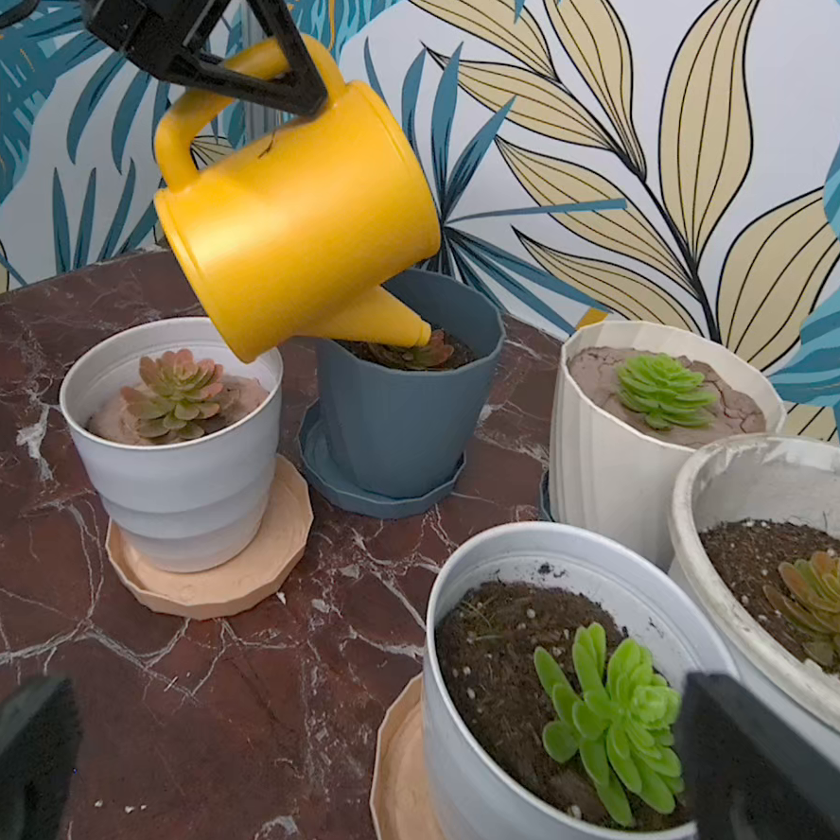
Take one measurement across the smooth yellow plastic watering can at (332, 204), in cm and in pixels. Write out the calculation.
Real span ~ 12.8 cm
Edges: (185, 273), (419, 165)
Apparent span = sqrt((419 - 185)**2 + (273 - 165)**2) = 258 px
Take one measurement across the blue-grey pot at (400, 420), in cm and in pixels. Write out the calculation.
Real span ~ 11.6 cm
Edges: (318, 354), (481, 408)
Apparent span = sqrt((481 - 318)**2 + (408 - 354)**2) = 172 px
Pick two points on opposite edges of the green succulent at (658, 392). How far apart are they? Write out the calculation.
Real span ~ 5.8 cm
Edges: (620, 392), (715, 392)
Apparent span = 715 - 620 = 95 px
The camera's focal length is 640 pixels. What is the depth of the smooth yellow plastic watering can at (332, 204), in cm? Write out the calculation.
Distance = focal length * real span / apparent span = 640 * 12.8 / 258 = 31.8 cm
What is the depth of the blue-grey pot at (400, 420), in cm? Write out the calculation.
Distance = focal length * real span / apparent span = 640 * 11.6 / 172 = 43.2 cm
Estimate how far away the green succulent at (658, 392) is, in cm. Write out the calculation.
Distance = focal length * real span / apparent span = 640 * 5.8 / 95 = 39.1 cm
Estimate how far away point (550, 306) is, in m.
0.716
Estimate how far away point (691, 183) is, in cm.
58.0
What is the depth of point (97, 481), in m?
0.357
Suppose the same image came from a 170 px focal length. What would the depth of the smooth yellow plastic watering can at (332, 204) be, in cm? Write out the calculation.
Distance = focal length * real span / apparent span = 170 * 12.8 / 258 = 8.4 cm
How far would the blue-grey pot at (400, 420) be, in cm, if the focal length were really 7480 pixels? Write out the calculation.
Distance = focal length * real span / apparent span = 7480 * 11.6 / 172 = 504.5 cm
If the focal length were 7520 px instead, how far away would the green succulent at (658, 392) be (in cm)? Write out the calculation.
Distance = focal length * real span / apparent span = 7520 * 5.8 / 95 = 459.1 cm
